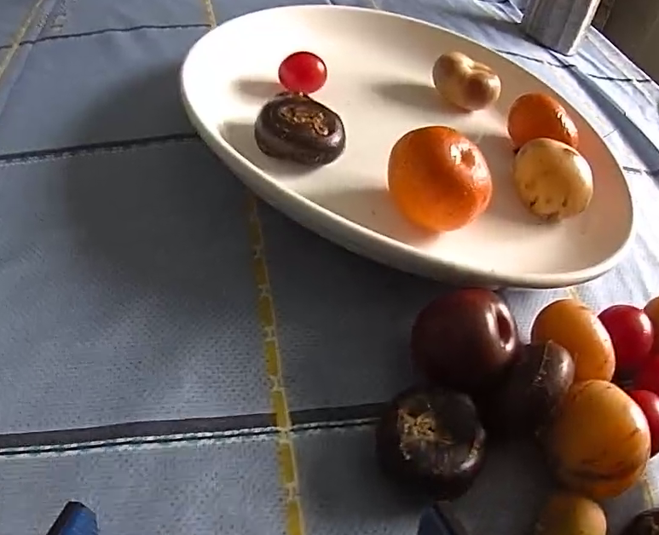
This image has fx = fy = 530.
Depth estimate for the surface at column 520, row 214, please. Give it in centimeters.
roughly 27.1 centimeters

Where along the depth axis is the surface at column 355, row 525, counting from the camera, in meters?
roughly 0.156 meters

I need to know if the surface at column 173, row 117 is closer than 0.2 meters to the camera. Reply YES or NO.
NO

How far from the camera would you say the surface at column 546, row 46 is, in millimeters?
roughly 510 millimeters

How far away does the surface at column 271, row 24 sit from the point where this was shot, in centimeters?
roughly 31.9 centimeters

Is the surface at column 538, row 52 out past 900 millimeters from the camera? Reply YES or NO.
NO

